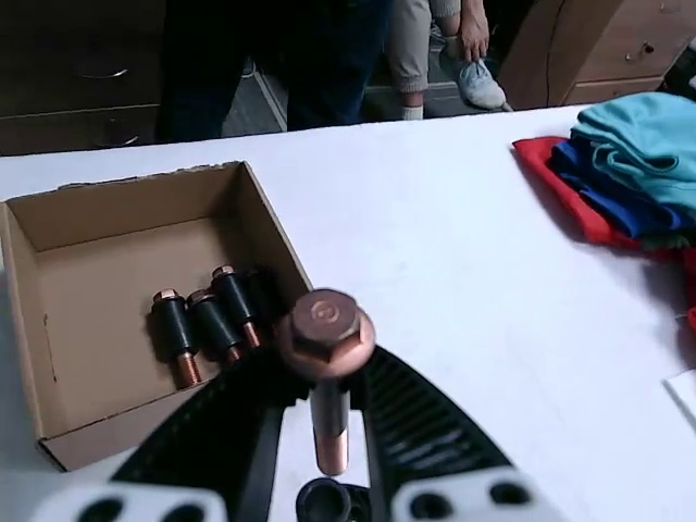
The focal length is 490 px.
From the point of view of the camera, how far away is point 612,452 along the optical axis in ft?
1.07

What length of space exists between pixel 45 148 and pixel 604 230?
110.8 cm

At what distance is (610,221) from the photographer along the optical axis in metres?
0.44

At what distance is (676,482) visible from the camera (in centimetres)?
32.0

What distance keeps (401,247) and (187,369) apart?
0.19 meters

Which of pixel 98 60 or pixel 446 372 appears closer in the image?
pixel 446 372

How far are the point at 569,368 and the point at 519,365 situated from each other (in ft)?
0.13

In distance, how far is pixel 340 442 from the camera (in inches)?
5.89

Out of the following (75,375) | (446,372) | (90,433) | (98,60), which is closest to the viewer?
(90,433)

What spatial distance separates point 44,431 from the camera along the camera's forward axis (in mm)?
225

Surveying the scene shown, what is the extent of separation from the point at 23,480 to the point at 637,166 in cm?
49.0

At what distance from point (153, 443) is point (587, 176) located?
1.542 ft

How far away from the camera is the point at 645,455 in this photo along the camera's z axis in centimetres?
32.9

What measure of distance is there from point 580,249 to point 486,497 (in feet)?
1.36

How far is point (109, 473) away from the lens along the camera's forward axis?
0.865 feet

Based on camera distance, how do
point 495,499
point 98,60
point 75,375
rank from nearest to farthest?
point 495,499, point 75,375, point 98,60

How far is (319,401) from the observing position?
0.12m

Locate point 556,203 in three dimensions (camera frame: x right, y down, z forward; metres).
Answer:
(0.200, -0.055, 0.476)

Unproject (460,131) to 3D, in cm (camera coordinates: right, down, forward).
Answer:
(11.9, -13.8, 52.5)

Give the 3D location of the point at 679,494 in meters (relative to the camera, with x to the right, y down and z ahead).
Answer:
(0.214, 0.151, 0.315)

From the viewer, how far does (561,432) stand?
328mm

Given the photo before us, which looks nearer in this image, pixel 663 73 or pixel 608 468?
pixel 608 468
